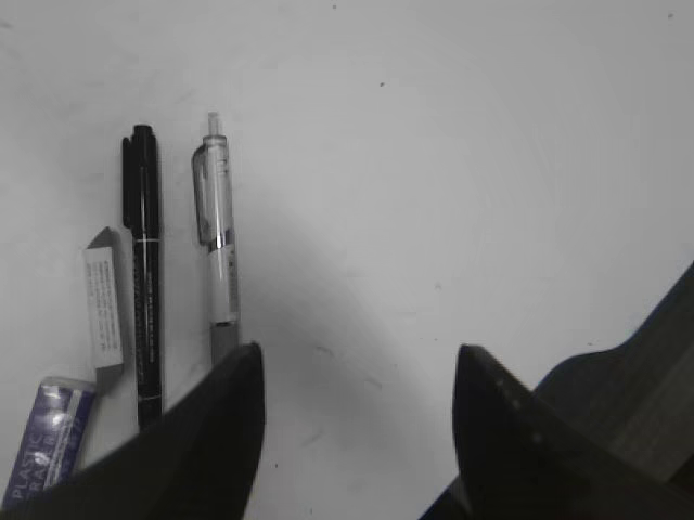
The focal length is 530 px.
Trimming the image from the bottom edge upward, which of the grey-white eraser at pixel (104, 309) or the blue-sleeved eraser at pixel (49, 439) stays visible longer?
the grey-white eraser

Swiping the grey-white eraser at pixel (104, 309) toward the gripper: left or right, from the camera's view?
right

